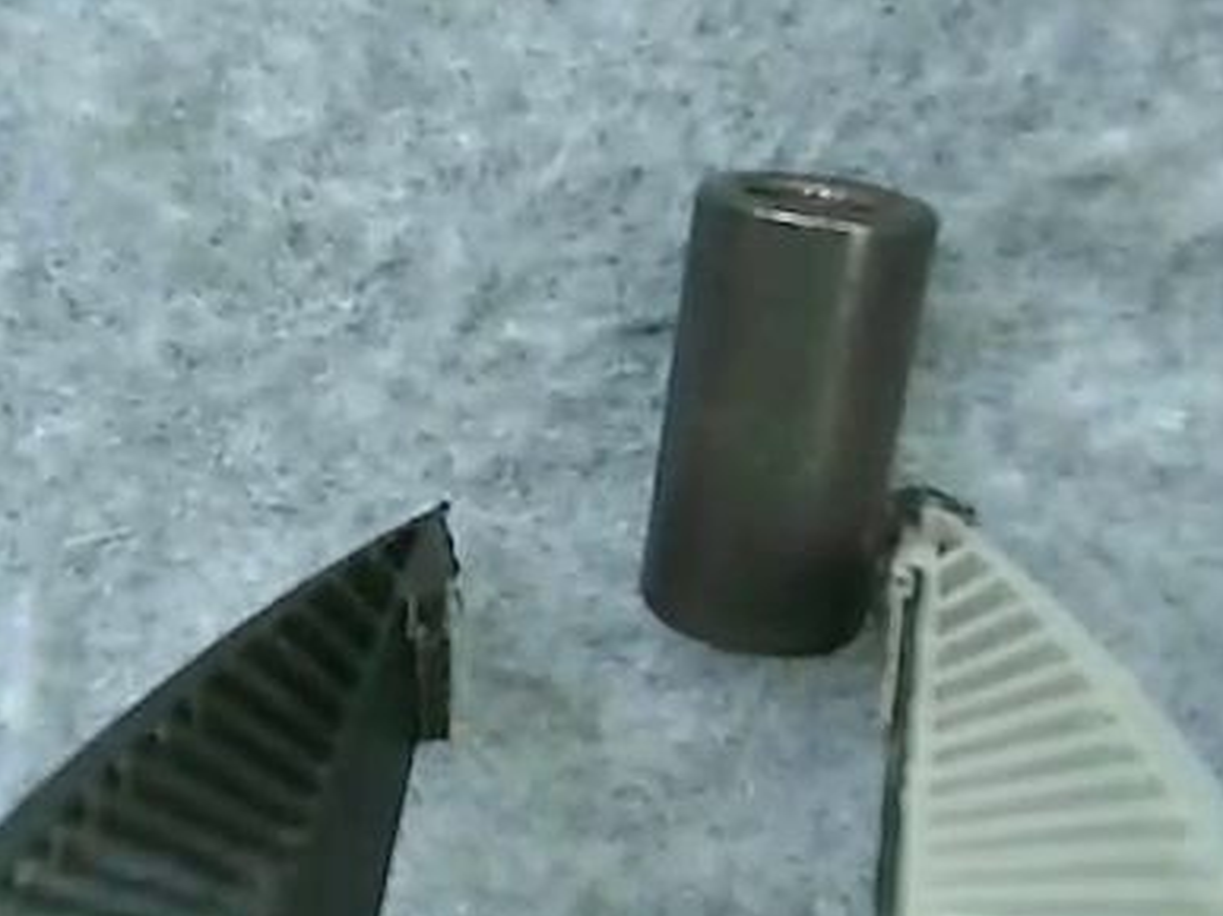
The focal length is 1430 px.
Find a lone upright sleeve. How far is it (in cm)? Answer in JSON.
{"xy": [787, 416], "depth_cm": 12.4}
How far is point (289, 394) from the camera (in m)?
0.151
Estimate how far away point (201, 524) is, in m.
0.157
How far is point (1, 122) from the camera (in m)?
0.147
